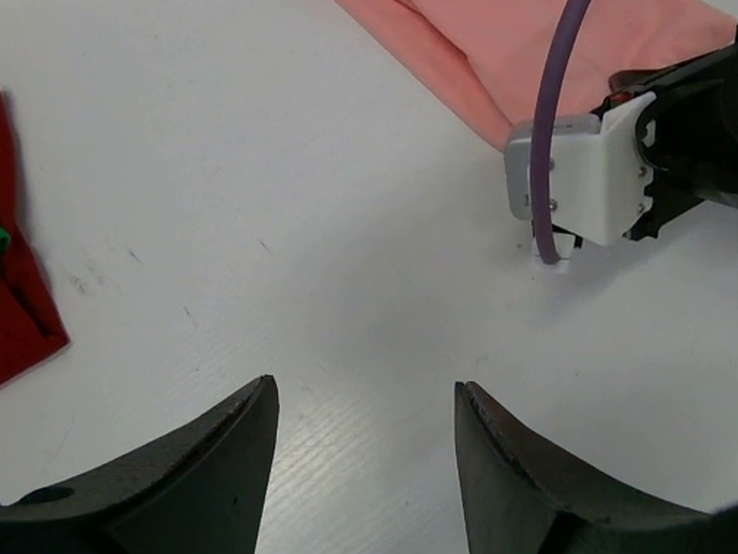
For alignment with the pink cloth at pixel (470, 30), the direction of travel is right.
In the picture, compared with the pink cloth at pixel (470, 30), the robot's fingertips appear lower.
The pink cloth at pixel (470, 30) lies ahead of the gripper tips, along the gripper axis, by 32 centimetres.
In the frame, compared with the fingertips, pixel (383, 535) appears lower.
